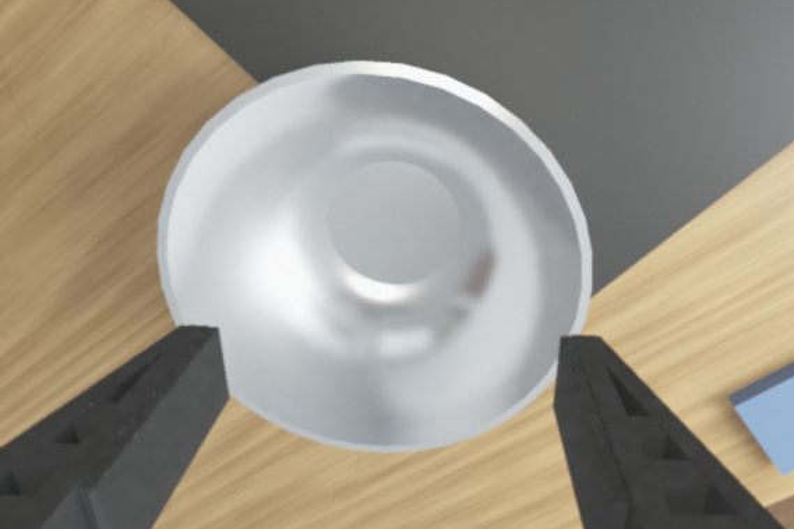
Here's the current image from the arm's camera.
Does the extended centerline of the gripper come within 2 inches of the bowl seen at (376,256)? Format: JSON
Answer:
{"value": true}
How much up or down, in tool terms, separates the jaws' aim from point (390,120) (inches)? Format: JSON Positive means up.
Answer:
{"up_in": 0.9}
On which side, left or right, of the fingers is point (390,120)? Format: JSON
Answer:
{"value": "left"}
